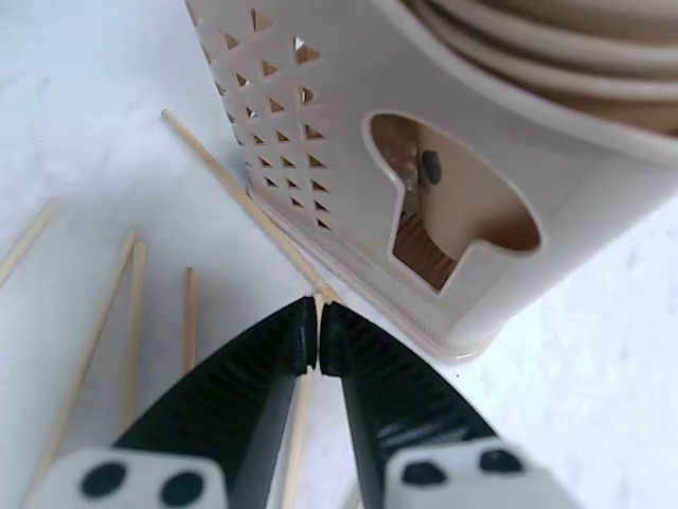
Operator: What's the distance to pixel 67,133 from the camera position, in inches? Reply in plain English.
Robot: I'd estimate 10.4 in.
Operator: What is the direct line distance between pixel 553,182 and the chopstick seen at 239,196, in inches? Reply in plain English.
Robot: Somewhere around 7.1 in.
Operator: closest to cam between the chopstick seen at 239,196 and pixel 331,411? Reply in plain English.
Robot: Pixel 331,411, it seems.
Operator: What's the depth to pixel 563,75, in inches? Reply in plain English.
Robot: Its depth is about 2.8 in.
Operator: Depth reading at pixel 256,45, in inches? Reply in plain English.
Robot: About 5.1 in from the camera.
